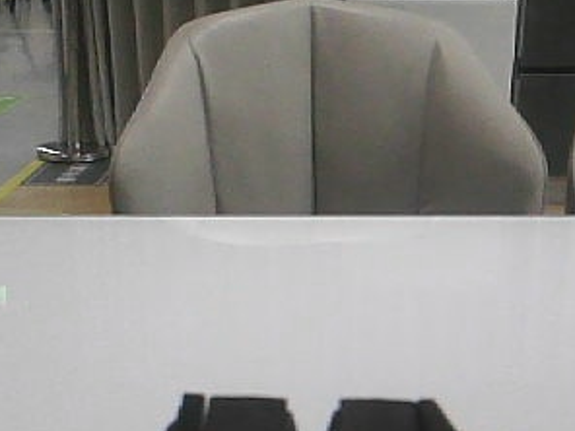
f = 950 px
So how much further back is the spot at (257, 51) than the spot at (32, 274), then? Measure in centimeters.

39.1 centimetres

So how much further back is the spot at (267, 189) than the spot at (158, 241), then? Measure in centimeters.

32.5 centimetres

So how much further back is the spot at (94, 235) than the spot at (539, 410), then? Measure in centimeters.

28.3 centimetres

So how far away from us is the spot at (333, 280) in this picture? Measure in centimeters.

72.8 centimetres

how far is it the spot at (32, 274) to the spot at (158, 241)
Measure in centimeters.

11.6 centimetres

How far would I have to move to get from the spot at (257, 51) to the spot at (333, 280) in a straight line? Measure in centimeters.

47.2 centimetres

